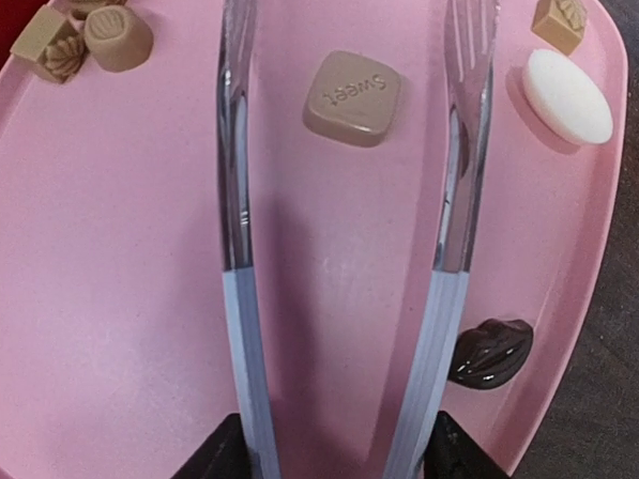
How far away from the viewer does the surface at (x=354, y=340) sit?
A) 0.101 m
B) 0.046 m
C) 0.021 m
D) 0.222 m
A)
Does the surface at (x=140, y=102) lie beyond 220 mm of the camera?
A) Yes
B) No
B)
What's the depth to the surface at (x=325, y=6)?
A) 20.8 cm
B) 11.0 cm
B)
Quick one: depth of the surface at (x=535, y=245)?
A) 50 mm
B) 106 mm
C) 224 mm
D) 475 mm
B)
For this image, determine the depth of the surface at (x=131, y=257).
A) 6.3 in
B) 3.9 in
B)
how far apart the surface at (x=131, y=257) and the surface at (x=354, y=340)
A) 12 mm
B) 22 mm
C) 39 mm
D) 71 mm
D)
